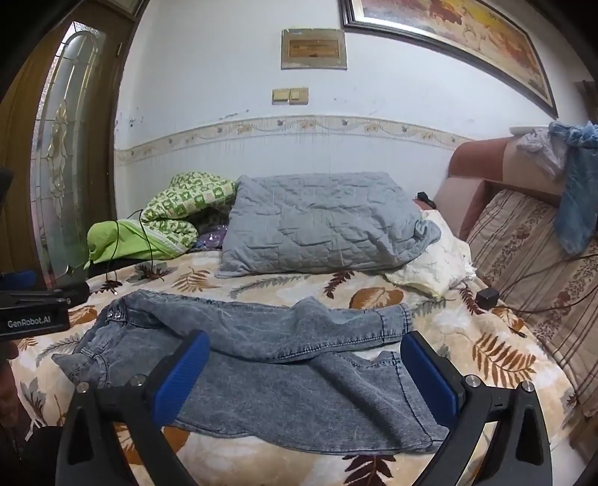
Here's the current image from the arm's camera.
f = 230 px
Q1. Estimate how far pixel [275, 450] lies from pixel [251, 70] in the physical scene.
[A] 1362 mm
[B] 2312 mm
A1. [A] 1362 mm

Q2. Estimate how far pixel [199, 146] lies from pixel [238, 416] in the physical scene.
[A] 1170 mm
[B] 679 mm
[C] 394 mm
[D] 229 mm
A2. [A] 1170 mm

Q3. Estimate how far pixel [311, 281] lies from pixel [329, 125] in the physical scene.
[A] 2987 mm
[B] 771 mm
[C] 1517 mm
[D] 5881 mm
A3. [B] 771 mm

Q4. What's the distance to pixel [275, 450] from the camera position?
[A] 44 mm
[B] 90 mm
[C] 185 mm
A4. [C] 185 mm

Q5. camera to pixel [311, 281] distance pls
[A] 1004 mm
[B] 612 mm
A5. [B] 612 mm

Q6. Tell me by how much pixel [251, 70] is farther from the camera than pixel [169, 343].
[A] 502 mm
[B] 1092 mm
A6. [A] 502 mm

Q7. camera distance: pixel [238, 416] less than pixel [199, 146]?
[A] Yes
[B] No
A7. [A] Yes

